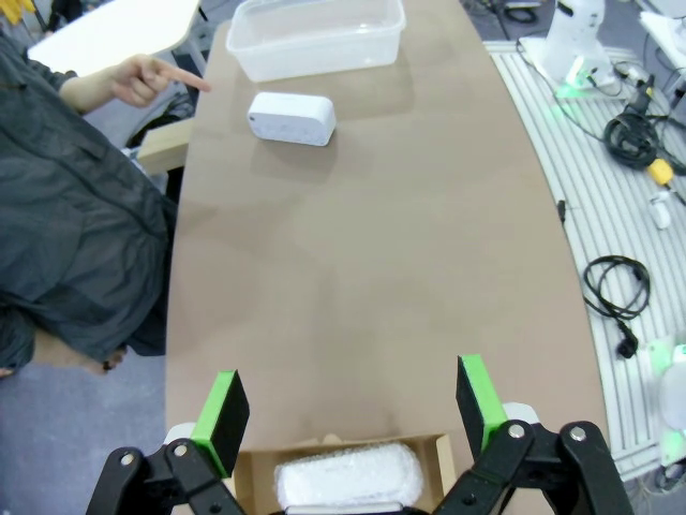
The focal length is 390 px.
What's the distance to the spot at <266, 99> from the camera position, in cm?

58.5 cm

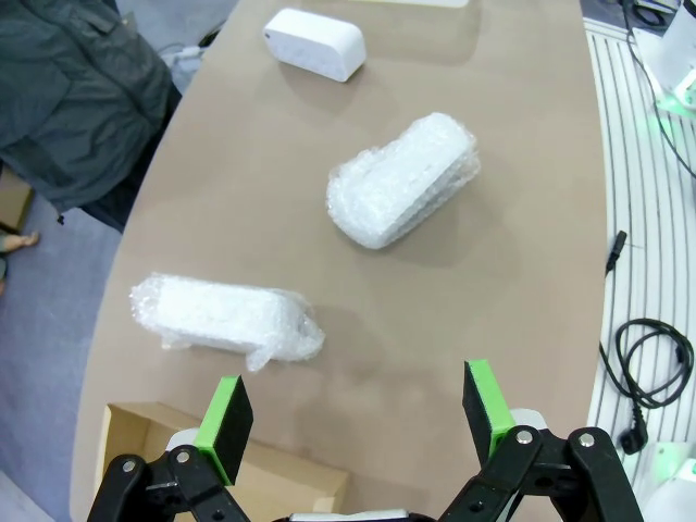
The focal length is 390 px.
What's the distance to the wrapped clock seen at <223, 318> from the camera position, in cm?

34.2 cm

